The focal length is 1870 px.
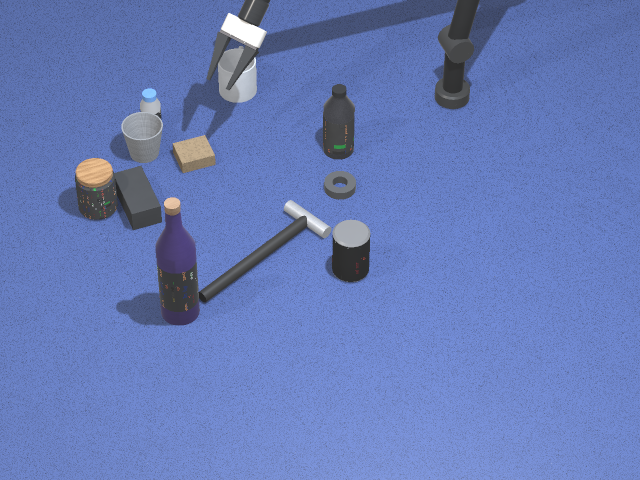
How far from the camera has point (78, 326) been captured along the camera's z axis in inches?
142.67

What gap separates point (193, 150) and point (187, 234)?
1.517 ft

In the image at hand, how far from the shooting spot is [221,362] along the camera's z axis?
356.3cm

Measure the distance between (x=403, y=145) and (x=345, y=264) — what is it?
419 millimetres

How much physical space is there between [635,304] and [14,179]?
130.6cm

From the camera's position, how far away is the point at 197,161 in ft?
12.815

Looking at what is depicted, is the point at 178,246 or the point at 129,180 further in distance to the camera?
the point at 129,180

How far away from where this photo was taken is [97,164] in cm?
377.8

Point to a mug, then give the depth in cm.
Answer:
[244, 83], 403.1 cm

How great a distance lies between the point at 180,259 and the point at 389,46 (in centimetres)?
94.6

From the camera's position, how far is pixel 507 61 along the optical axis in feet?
13.661

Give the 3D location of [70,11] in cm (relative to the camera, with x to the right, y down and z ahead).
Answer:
(-57.2, -52.4, 427.7)

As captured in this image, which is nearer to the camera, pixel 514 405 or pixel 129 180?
pixel 514 405

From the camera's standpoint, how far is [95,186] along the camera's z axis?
3.749m

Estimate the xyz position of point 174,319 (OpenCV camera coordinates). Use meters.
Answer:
(-0.282, 0.154, 3.614)

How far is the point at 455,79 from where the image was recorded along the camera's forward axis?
400.9cm

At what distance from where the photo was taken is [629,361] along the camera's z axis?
11.707 ft

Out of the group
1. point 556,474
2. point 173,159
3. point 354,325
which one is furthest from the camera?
point 173,159
